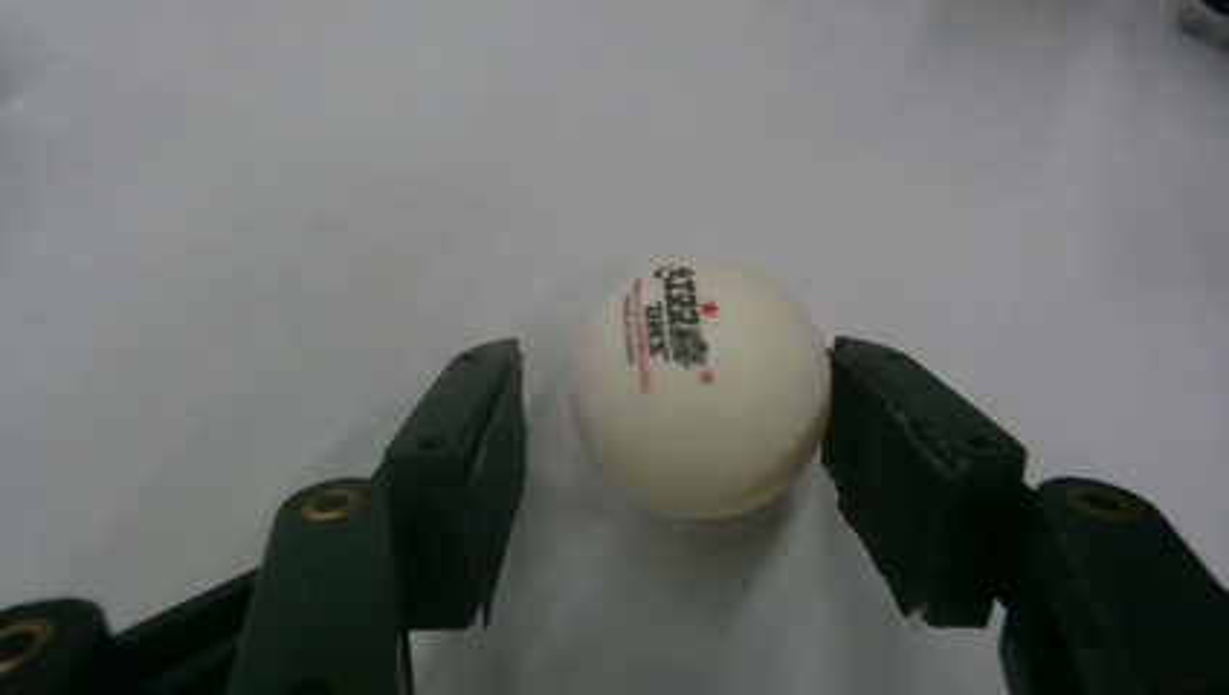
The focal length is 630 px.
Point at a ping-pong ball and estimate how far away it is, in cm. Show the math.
Pixel: (702, 380)
Opposite edges: (572, 390), (830, 390)
Span in pixels = 830 - 572 = 258 px
Actual span ≈ 3.5 cm
Distance = focal length · actual span / span in pixels = 630 · 3.5 / 258 = 8.5 cm
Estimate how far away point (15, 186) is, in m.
0.128
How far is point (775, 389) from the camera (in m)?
0.083
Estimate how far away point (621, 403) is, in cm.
8.4
